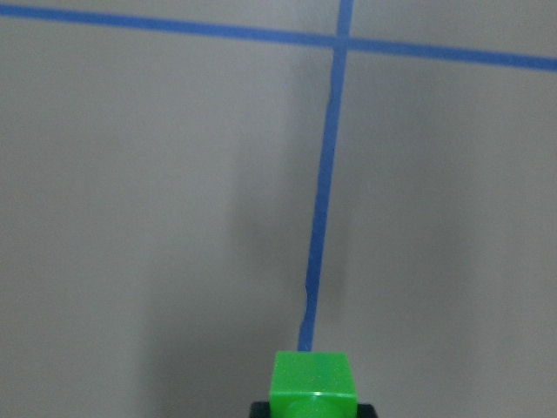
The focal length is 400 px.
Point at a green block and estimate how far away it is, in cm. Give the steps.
Pixel: (312, 385)
Edges: (271, 384), (354, 384)
Size in pixels = 354 - 271 = 83 px
Actual size ~ 3.0 cm
Depth = focal length * actual size / size in pixels = 400 * 3.0 / 83 = 14.5 cm
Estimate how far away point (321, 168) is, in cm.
29.4
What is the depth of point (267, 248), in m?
0.291
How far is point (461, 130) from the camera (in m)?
0.291
